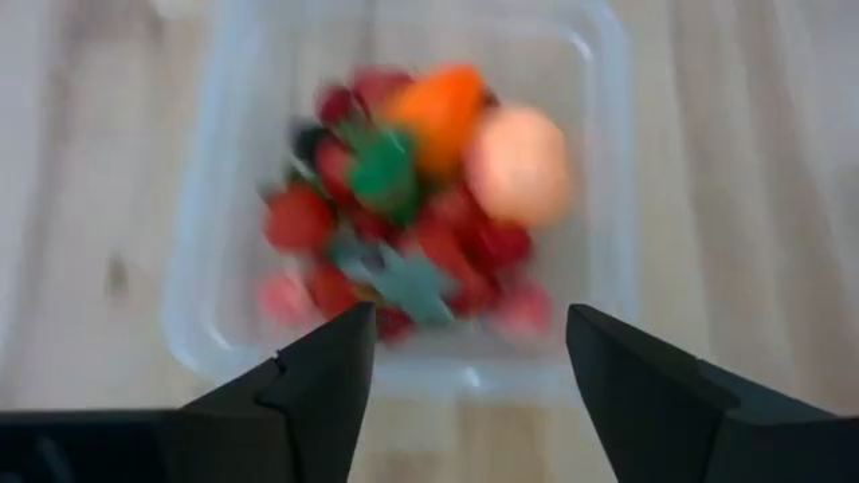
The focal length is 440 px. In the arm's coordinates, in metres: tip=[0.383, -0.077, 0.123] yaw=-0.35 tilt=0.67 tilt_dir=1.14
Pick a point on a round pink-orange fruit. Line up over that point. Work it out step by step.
Round pink-orange fruit: pixel (521, 164)
Where the gripper would land: (443, 353)
Error right in the image ~ 0.027 m
Error up in the image ~ 0.067 m
Image right, in the arm's axes = (cos(yaw), sin(yaw)) = (cos(-0.35), sin(-0.35)) = (0.939, -0.343)
Image up, in the arm's axes = (-sin(yaw), cos(yaw)) = (0.343, 0.939)
Move = error right * image right + error up * image up = 0.027 * (0.939, -0.343) + 0.067 * (0.343, 0.939) = (0.048, 0.054) m
Goal = tip + move = (0.383, -0.077) + (0.048, 0.054) = (0.431, -0.023) m
Distance to move = sqrt(0.048**2 + 0.054**2) = 0.072 m
Lined up before moving (within 0.02 m)? 0.072 >= 0.02, so no
